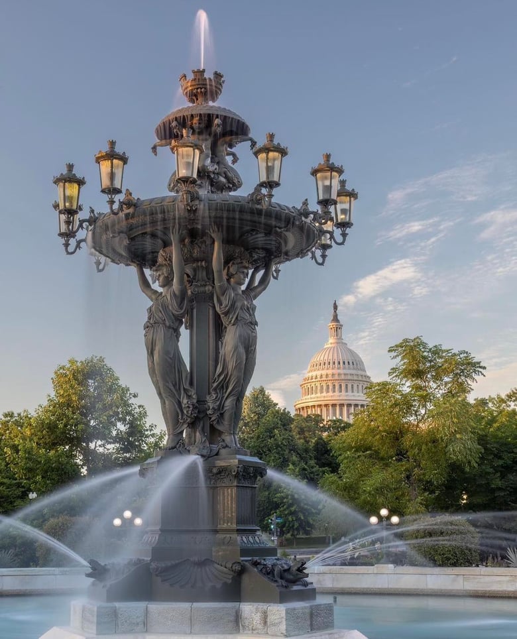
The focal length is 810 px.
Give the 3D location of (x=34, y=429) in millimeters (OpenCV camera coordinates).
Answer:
(-12911, 6350, 46531)

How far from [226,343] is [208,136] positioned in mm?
3753

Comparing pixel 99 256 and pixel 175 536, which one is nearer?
pixel 175 536

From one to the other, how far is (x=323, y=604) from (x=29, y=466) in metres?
36.3

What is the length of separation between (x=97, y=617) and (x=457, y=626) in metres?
6.90

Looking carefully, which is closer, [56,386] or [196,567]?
[196,567]

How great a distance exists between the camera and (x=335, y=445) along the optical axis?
46938 mm

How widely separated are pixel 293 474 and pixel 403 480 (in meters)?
24.7

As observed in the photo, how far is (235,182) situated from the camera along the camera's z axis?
13.4 m

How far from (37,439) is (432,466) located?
73.1ft

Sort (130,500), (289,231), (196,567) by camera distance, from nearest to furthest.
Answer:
(196,567) → (289,231) → (130,500)

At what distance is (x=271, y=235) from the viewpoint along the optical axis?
12.1 m

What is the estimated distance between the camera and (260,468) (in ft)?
36.8

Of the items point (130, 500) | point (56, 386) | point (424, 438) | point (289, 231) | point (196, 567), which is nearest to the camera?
point (196, 567)

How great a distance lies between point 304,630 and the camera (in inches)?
369

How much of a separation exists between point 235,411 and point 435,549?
58.0 feet

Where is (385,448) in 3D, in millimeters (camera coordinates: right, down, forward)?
(6485, 6586, 41312)

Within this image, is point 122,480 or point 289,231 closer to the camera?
point 289,231

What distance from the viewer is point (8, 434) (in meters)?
48.8

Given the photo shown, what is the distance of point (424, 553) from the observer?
2717 centimetres

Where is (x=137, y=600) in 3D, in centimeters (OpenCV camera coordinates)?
(-149, 348, 999)

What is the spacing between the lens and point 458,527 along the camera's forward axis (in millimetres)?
27719

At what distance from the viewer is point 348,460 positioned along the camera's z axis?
43.2m
